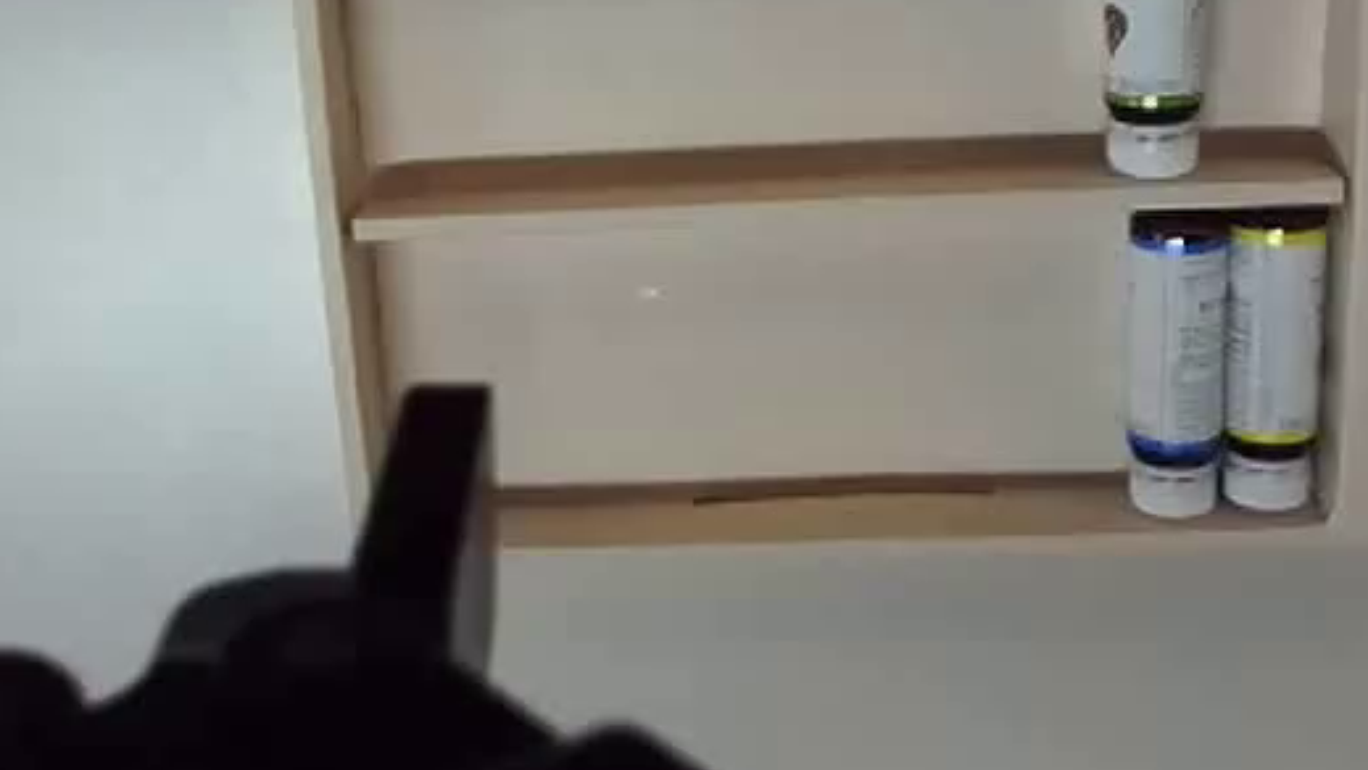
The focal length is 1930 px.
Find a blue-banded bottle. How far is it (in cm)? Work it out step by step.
Position in the image: (1176, 346)
Opposite edges: (1176, 214), (1176, 518)
Apparent span = 518 - 214 = 304 px
Actual span ≈ 8.0 cm
Distance from the camera = focal length · actual span / apparent span = 1930 · 8.0 / 304 = 50.8 cm
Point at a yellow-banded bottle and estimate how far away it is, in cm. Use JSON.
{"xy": [1279, 338], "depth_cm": 47.8}
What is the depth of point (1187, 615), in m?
0.53
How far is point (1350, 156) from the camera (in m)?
0.47
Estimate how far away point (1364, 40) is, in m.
0.46
